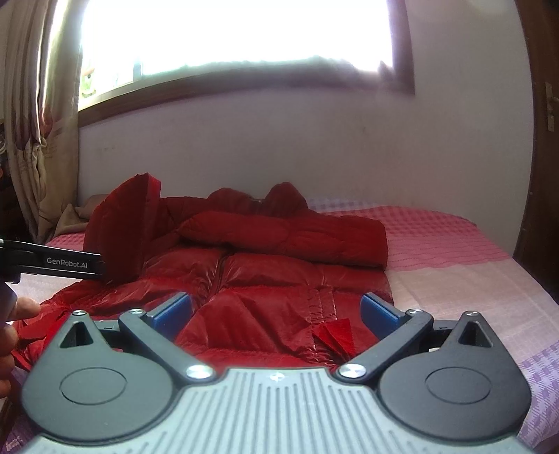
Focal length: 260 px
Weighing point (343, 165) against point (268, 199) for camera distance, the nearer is point (268, 199).
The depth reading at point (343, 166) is 66cm.
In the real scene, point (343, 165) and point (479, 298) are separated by 48cm, point to point.
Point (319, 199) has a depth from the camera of 69cm.
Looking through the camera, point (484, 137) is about 53cm away.
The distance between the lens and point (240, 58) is 61cm.
